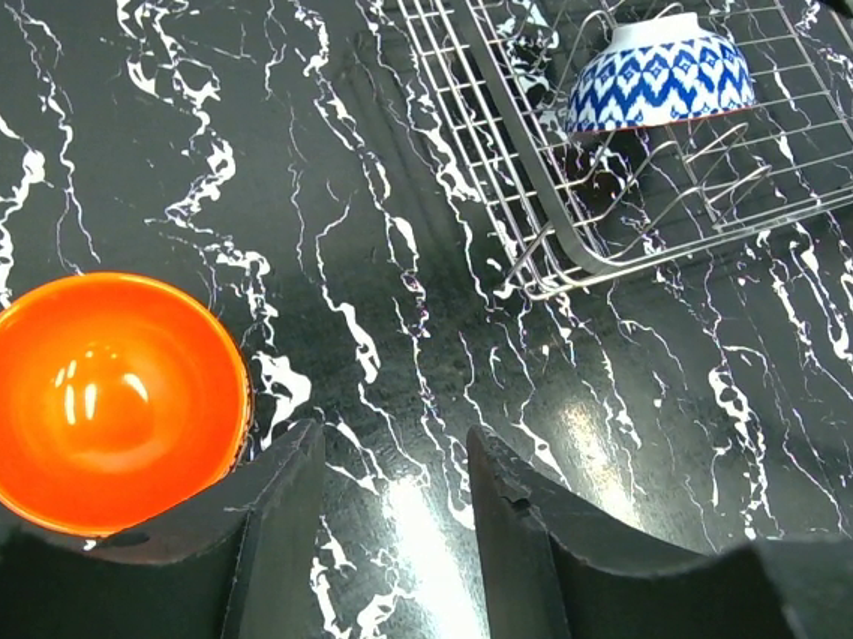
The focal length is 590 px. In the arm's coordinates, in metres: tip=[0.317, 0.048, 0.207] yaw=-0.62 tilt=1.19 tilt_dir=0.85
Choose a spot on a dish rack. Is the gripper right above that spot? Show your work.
Dish rack: at (588, 209)
Where the gripper would land: (317, 501)
Error right in the picture ≈ 0.188 m
Error up in the picture ≈ 0.218 m
Picture right, in the arm's axes = (cos(yaw), sin(yaw)) = (cos(-0.62), sin(-0.62)) = (0.814, -0.581)
Picture up, in the arm's axes = (-sin(yaw), cos(yaw)) = (0.581, 0.814)
Move = error right × picture right + error up × picture up = 0.188 × (0.814, -0.581) + 0.218 × (0.581, 0.814) = (0.280, 0.068) m
Goal = tip + move = (0.317, 0.048) + (0.280, 0.068) = (0.597, 0.116) m
Distance to move = √(0.280² + 0.068²) = 0.288 m
Lined up (within 0.02 m)? 0.288 ≥ 0.02, so no
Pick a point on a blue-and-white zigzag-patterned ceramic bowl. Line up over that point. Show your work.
Blue-and-white zigzag-patterned ceramic bowl: at (688, 75)
Where the gripper would land: (317, 501)
Error right in the picture ≈ 0.182 m
Error up in the picture ≈ 0.230 m
Picture right, in the arm's axes = (cos(yaw), sin(yaw)) = (cos(-0.62), sin(-0.62)) = (0.814, -0.581)
Picture up, in the arm's axes = (-sin(yaw), cos(yaw)) = (0.581, 0.814)
Move = error right × picture right + error up × picture up = 0.182 × (0.814, -0.581) + 0.230 × (0.581, 0.814) = (0.282, 0.081) m
Goal = tip + move = (0.317, 0.048) + (0.282, 0.081) = (0.599, 0.129) m
Distance to move = √(0.282² + 0.081²) = 0.293 m
Already lined up (within 0.02 m)? 0.293 ≥ 0.02, so no
